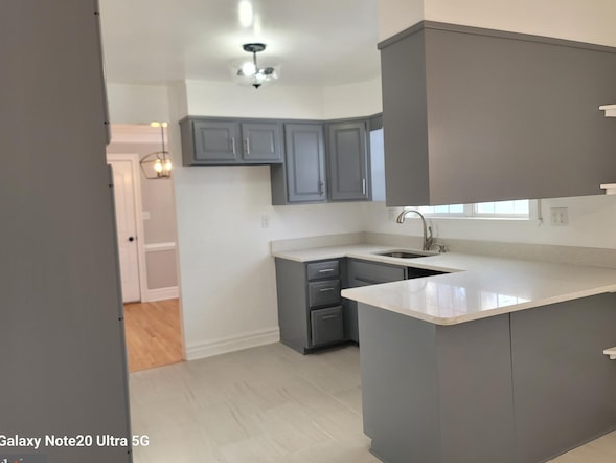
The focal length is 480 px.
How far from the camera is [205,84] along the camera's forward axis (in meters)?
4.07

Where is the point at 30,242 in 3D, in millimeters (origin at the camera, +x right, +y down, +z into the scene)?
(-698, 28, 1198)

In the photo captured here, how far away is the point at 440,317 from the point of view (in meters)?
1.95

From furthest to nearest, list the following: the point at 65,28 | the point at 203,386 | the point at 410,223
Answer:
the point at 410,223 → the point at 203,386 → the point at 65,28

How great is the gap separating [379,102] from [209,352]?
2.73 m

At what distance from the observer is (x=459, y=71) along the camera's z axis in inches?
85.2

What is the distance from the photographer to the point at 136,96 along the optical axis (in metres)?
4.12

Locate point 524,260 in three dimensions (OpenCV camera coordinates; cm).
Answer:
(147, 20, 329)

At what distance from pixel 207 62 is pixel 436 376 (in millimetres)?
2684

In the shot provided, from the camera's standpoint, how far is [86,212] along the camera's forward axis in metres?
1.25

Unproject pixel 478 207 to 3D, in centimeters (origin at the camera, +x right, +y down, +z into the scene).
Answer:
(133, -18, 375)

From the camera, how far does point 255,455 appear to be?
103 inches

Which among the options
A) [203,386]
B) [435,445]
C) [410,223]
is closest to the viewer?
[435,445]

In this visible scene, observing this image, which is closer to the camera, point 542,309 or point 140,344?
point 542,309

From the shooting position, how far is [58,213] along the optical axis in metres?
1.22

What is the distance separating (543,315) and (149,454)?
2.23 metres

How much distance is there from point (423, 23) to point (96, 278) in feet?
5.44

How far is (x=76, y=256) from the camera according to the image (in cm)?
124

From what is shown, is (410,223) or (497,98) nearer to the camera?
(497,98)

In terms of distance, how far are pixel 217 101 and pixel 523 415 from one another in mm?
3242

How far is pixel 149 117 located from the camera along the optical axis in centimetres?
416

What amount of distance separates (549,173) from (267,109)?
8.42ft

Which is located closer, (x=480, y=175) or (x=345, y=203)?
(x=480, y=175)
